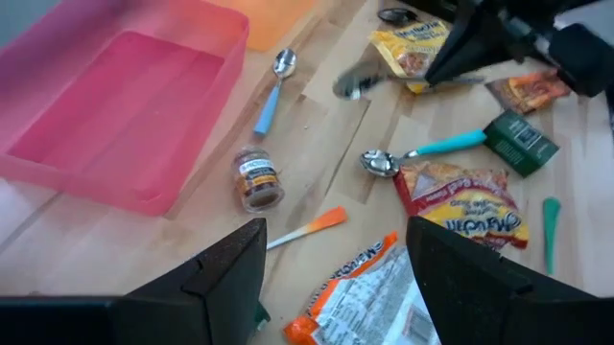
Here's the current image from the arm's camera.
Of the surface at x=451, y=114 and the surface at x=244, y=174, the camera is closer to the surface at x=244, y=174.
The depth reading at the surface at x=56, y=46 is 33.1 centimeters.
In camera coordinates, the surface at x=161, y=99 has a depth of 36.6 centimeters.
